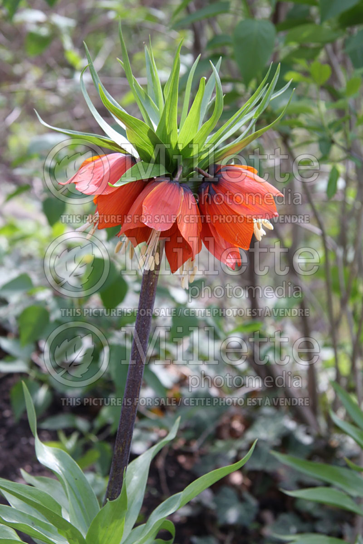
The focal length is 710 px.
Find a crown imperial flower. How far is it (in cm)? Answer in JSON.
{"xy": [177, 168], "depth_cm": 49.8}
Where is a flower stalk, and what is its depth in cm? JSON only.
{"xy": [133, 380], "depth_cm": 50.1}
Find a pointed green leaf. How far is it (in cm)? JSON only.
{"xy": [65, 475], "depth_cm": 55.2}
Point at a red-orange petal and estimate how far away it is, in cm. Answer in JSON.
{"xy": [101, 173], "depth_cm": 49.4}
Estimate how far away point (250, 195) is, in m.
0.49
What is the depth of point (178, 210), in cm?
46.8
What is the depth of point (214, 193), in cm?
48.9
